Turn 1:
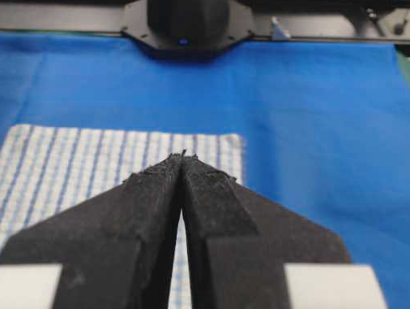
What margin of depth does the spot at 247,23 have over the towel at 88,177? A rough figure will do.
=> Close to 19 cm.
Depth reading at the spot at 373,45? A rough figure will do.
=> I'd say 67 cm.
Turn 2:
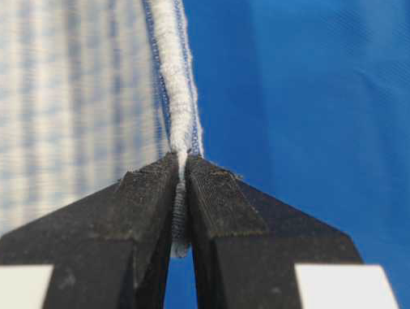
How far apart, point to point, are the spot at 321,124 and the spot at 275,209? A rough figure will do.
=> 11 cm
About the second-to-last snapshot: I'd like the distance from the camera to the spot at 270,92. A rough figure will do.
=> That's 60 cm.
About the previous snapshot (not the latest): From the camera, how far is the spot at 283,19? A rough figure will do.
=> About 72 cm from the camera.
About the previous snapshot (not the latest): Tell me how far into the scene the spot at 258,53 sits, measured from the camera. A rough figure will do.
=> Its depth is about 65 cm.
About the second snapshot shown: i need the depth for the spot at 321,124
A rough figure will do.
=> Looks like 21 cm.
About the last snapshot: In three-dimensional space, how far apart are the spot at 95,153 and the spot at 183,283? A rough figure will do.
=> Straight line: 7 cm.
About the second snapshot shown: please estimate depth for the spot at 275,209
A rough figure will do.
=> I'd estimate 11 cm.
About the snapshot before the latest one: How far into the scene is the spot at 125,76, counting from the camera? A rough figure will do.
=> Looks like 61 cm.
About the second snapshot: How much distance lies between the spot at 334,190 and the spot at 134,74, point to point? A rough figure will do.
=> Roughly 10 cm.
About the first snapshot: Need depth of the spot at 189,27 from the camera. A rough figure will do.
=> Close to 63 cm.
